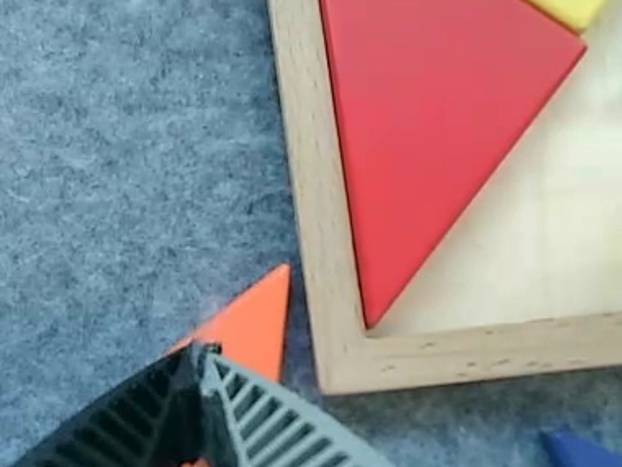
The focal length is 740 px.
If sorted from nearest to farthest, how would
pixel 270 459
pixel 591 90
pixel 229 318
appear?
pixel 270 459, pixel 229 318, pixel 591 90

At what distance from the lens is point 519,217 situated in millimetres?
147

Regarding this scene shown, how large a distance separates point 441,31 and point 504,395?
7.0 centimetres

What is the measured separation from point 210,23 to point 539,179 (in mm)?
73

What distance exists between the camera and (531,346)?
135mm

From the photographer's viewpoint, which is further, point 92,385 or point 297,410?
point 92,385

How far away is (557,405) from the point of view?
142 millimetres

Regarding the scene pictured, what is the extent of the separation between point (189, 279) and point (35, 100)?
50 mm

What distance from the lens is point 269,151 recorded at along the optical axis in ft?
0.490

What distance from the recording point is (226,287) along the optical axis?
14.3 cm

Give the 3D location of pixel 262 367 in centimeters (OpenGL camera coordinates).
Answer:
(-0.9, -2.4, -13.0)

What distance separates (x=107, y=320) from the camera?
0.462 feet

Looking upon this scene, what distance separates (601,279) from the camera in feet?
0.476

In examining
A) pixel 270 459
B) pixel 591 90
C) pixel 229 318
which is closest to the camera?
pixel 270 459

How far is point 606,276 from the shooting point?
145 millimetres

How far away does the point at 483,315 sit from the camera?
14.3 cm

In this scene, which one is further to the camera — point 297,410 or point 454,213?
point 454,213

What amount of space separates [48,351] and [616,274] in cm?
10.9

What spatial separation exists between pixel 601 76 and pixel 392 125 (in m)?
0.045

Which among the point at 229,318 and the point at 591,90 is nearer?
the point at 229,318

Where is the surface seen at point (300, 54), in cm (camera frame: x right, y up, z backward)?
(-0.2, 3.5, -14.5)

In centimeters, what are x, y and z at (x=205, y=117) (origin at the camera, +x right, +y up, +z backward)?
(-2.2, 2.4, -15.1)
